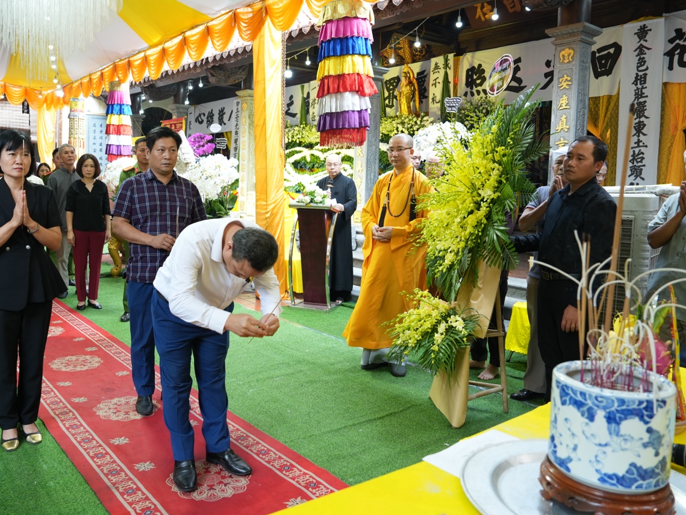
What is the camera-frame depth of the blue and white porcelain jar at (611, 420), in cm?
76.0
